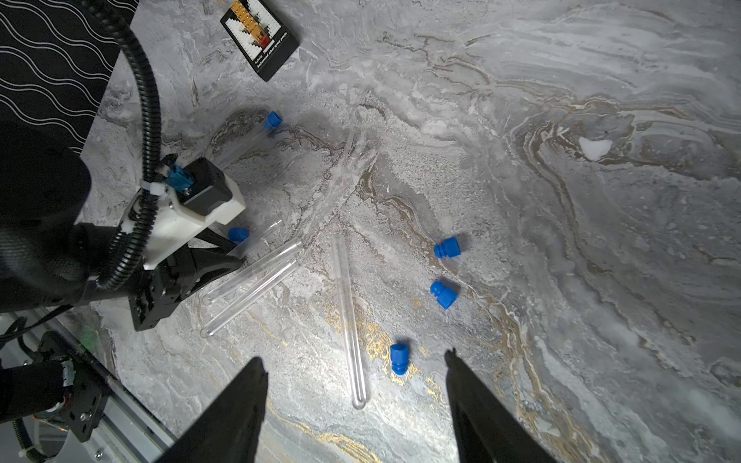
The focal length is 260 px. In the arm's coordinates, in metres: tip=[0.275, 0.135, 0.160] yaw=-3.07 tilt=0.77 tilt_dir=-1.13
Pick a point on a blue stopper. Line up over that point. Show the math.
Blue stopper: at (400, 349)
Where the gripper would land: (417, 327)
Error right in the image ≈ -0.013 m
Error up in the image ≈ -0.017 m
Image right, in the arm's axes = (cos(yaw), sin(yaw)) = (cos(-3.07), sin(-3.07)) = (-0.997, -0.072)
Image up, in the arm's axes = (-sin(yaw), cos(yaw)) = (0.072, -0.997)
Move = error right × image right + error up × image up = -0.013 × (-0.997, -0.072) + (-0.017) × (0.072, -0.997) = (0.012, 0.018) m
New position = tip + move = (0.275, 0.135) + (0.012, 0.018) = (0.287, 0.153) m
Length of the move = √(0.012² + 0.018²) = 0.022 m
Lined up before the move (within 0.02 m)? 0.022 ≥ 0.02, so no
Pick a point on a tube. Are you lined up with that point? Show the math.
Tube: at (345, 307)
Where the gripper would land: (417, 327)
Error right in the image ≈ -0.069 m
Error up in the image ≈ 0.015 m
Image right, in the arm's axes = (cos(yaw), sin(yaw)) = (cos(-3.07), sin(-3.07)) = (-0.997, -0.072)
Image up, in the arm's axes = (-sin(yaw), cos(yaw)) = (0.072, -0.997)
Move = error right × image right + error up × image up = -0.069 × (-0.997, -0.072) + 0.015 × (0.072, -0.997) = (0.070, -0.010) m
New position = tip + move = (0.275, 0.135) + (0.070, -0.010) = (0.345, 0.125) m
Length of the move = √(0.070² + (-0.010)²) = 0.071 m
Lined up (within 0.02 m)? 0.071 ≥ 0.02, so no
